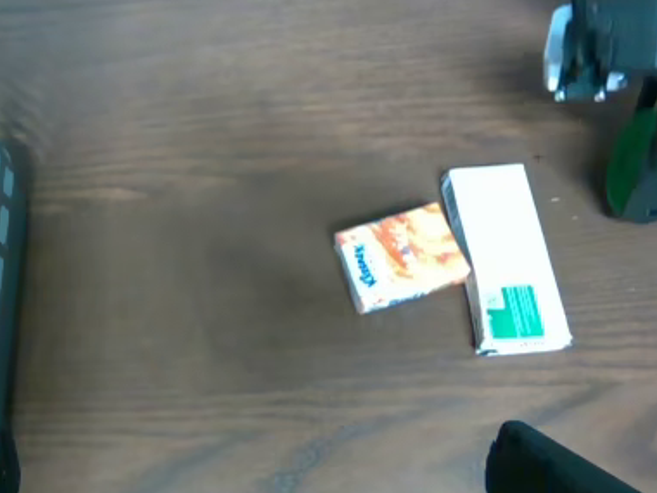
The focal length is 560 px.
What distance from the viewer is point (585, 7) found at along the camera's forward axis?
12.50 inches

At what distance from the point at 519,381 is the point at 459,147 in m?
0.175

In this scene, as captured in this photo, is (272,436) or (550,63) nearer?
(550,63)

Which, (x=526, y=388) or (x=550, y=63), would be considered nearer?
(x=550, y=63)

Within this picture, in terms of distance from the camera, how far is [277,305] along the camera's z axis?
0.390 metres

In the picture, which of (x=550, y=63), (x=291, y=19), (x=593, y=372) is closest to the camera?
(x=550, y=63)

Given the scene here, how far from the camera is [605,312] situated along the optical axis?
0.390m

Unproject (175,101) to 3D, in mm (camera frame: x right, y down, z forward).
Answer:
(-129, -122, 461)

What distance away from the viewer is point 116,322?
0.384 metres

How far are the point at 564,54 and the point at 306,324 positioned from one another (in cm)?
21.9

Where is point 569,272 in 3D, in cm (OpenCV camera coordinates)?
(16.0, 1.8, 40.1)

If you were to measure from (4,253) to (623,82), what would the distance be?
386 millimetres

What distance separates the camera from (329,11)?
1.638ft

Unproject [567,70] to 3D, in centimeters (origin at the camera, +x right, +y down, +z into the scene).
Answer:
(12.5, -9.3, 31.6)

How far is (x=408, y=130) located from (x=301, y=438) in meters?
0.243

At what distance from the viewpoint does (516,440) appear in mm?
91

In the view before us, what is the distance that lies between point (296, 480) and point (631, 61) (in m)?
0.294

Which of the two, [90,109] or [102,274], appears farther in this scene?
[90,109]

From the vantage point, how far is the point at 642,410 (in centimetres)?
36.6

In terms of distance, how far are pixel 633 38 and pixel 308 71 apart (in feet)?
0.794

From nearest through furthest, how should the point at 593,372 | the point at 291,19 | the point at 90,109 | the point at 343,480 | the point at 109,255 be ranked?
the point at 343,480, the point at 593,372, the point at 109,255, the point at 90,109, the point at 291,19

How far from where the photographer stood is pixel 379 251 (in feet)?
1.220

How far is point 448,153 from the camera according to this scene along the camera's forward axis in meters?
0.439
